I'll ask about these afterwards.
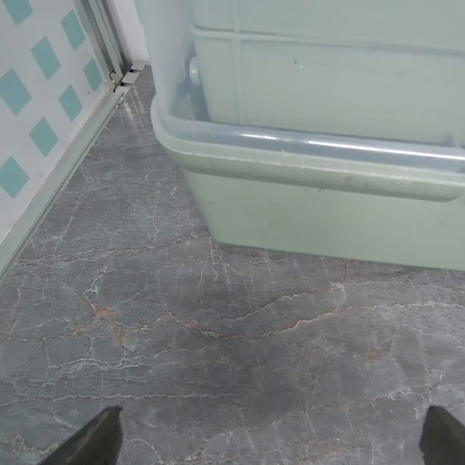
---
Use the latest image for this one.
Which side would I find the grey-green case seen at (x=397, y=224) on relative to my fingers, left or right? The grey-green case seen at (x=397, y=224) is positioned to the gripper's right.
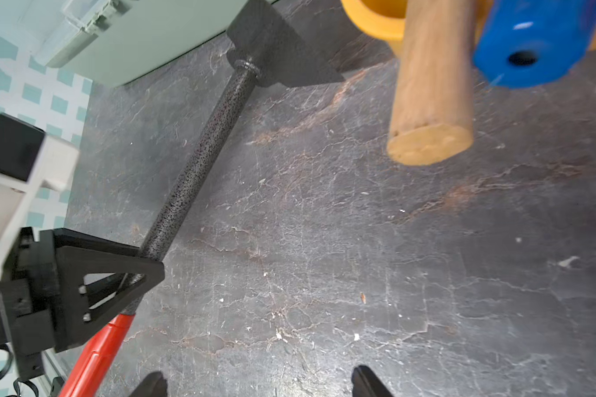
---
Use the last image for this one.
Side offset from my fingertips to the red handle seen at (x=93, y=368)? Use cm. The horizontal offset in the image from the tool tip to the red handle seen at (x=93, y=368) is 13.5cm left.
